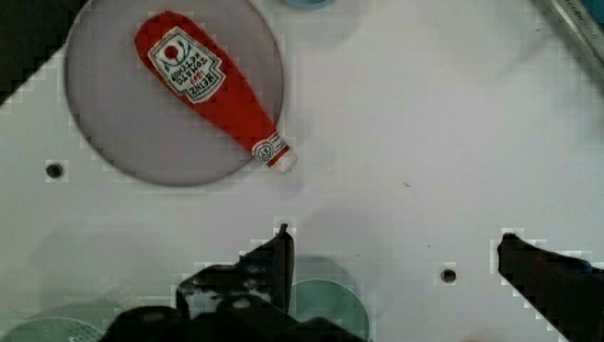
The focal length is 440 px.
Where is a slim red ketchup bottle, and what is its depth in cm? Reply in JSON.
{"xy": [181, 54], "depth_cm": 42.0}
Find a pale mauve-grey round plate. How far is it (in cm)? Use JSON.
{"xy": [150, 136], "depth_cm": 46.6}
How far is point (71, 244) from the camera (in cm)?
48.6
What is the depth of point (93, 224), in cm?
48.6
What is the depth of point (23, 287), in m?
0.483
